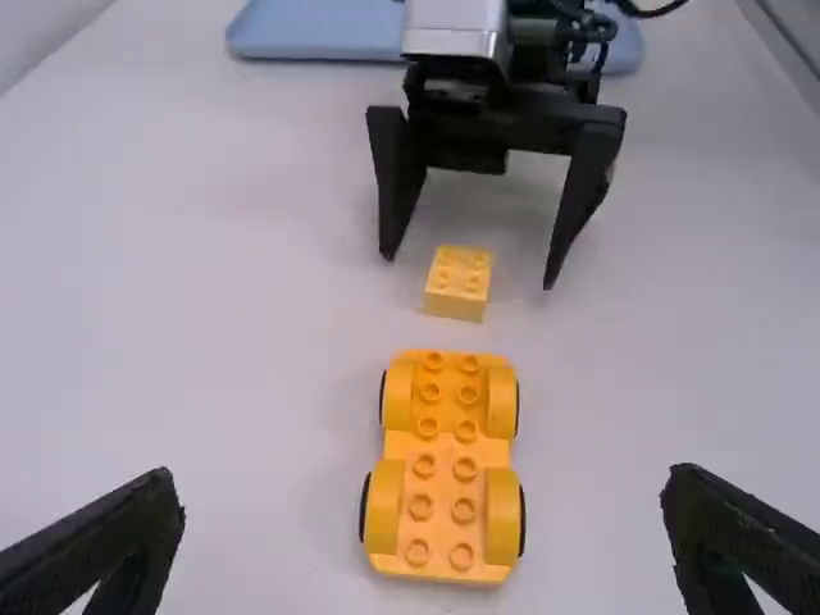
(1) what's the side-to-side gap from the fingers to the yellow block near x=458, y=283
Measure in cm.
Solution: Estimate: 1.9 cm to the right.
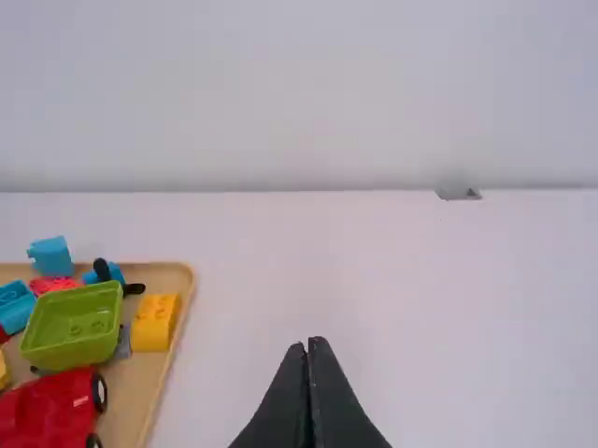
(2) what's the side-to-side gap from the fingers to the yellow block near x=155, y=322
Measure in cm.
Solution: Estimate: 13.2 cm to the left.
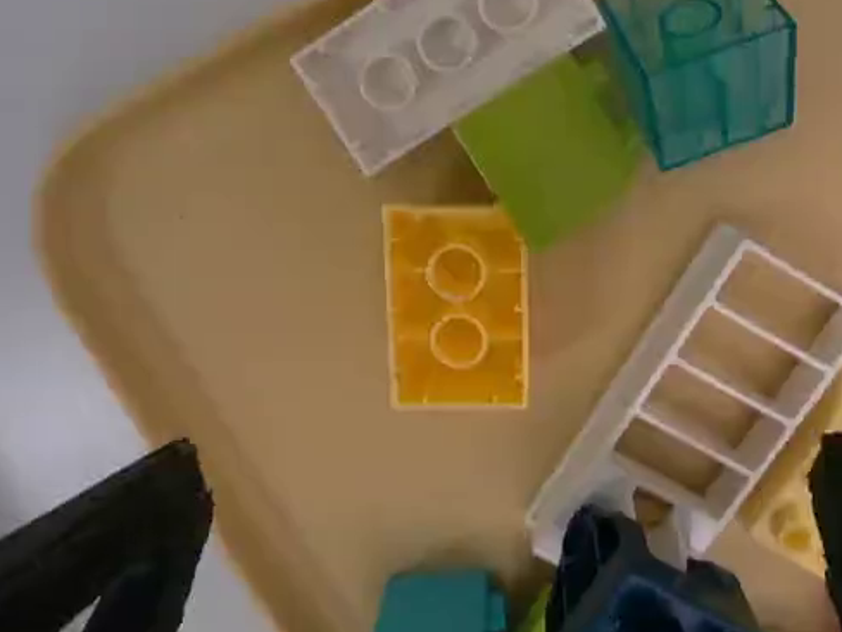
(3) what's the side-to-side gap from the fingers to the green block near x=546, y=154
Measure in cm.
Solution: Estimate: 0.8 cm to the right.
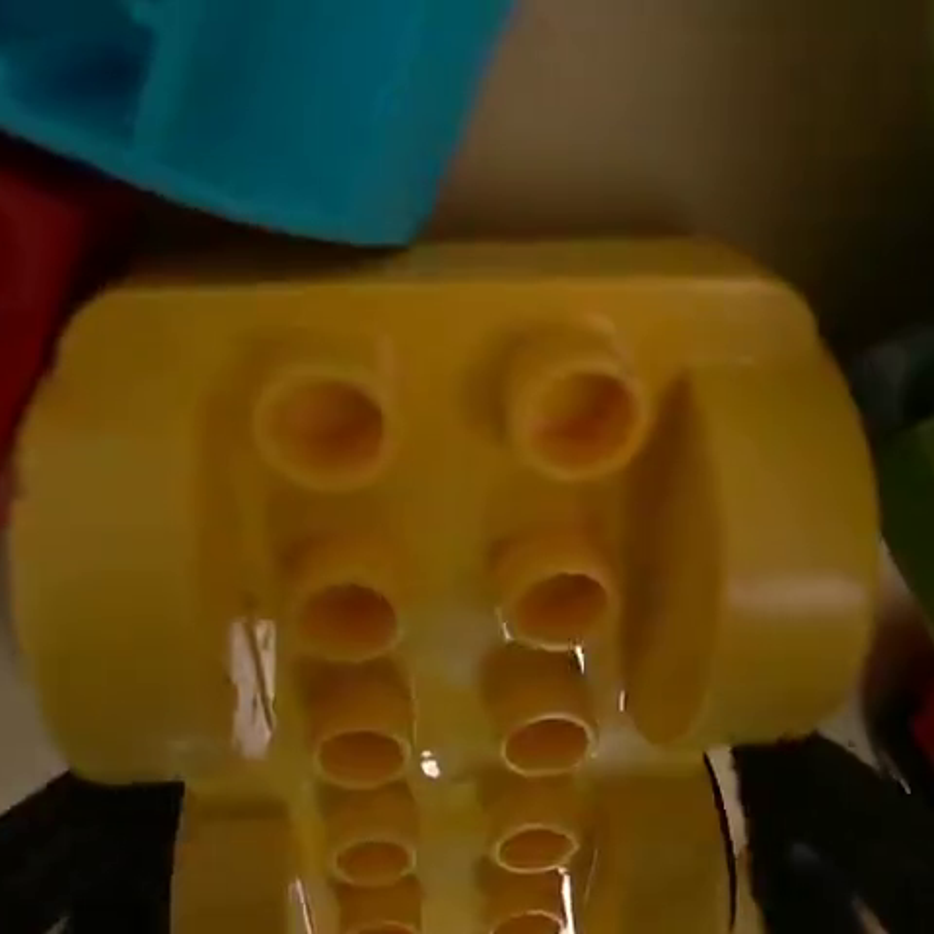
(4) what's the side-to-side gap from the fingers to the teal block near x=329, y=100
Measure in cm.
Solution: Estimate: 0.8 cm to the left.
